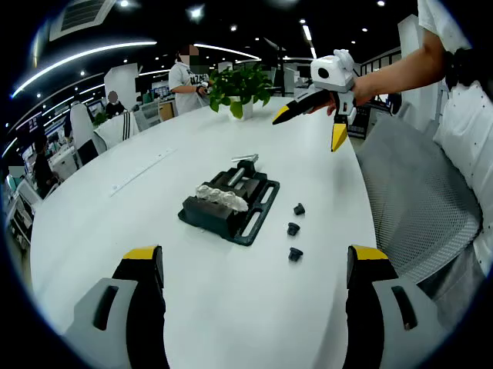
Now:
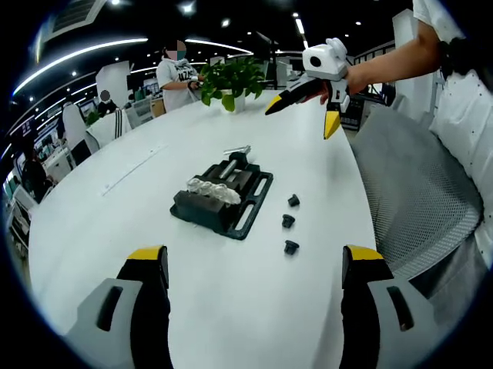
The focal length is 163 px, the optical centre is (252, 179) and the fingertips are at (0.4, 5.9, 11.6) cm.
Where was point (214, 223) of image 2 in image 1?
[221, 229]
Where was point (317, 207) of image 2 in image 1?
[322, 217]
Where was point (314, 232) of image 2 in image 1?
[318, 240]
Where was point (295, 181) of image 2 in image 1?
[301, 190]
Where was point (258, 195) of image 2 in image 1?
[265, 203]
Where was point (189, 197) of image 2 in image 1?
[197, 203]
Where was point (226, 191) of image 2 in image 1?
[234, 199]
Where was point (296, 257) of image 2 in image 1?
[300, 263]
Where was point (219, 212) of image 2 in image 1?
[227, 219]
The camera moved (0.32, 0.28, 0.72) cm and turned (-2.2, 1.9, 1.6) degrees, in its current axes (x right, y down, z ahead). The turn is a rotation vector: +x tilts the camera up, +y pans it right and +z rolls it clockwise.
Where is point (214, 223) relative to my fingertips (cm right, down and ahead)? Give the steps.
Match in image 1: (221, 229)
Lens distortion: small
Without the rotation = (221, 229) rotated by (2.2, -1.9, -1.6) degrees = (217, 223)
Disparity in x = 217 - 214 = 3 px, too small to triangulate
Estimated depth ≈ 20.7 cm
Right of the camera ≈ -5.1 cm
Down from the camera ≈ 5.9 cm
From the fingertips = (right, down, depth) - fingertips = (-5.1, 5.9, 20.7) - (0.4, 5.9, 11.6) = (-5.5, 0.0, 9.1) cm
Between the fingers? no
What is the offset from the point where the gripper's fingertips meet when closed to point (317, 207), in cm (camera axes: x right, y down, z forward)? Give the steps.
Match in image 1: (322, 217)
Lens distortion: small
Without the rotation = (322, 217) rotated by (2.2, -1.9, -1.6) degrees = (316, 208)
Disparity in x = 316 - 317 = -1 px, too small to triangulate
Estimated depth ≈ 24.9 cm
Right of the camera ≈ 10.6 cm
Down from the camera ≈ 4.7 cm
From the fingertips = (right, down, depth) - fingertips = (10.6, 4.7, 24.9) - (0.4, 5.9, 11.6) = (10.2, -1.2, 13.3) cm
Between the fingers? no
